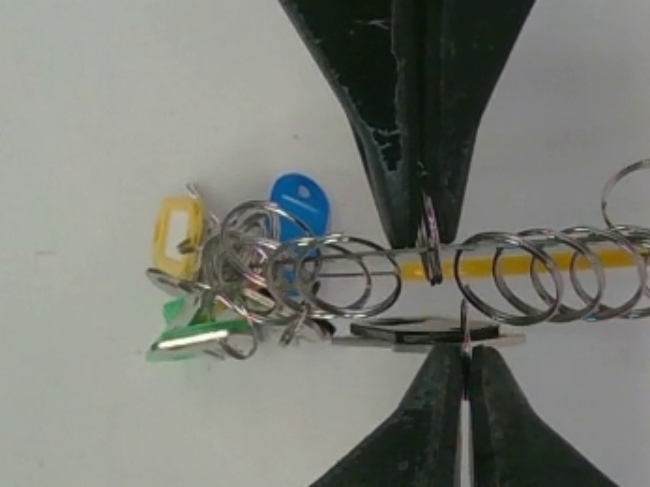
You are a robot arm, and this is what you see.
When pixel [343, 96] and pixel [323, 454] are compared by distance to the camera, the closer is pixel [343, 96].
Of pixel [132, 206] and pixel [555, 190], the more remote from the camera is pixel [555, 190].
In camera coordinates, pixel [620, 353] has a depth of 13.1 in.
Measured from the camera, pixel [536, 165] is 12.9 in away.
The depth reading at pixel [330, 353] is 11.7 in.
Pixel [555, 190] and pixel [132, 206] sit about 6.5 in from each other.
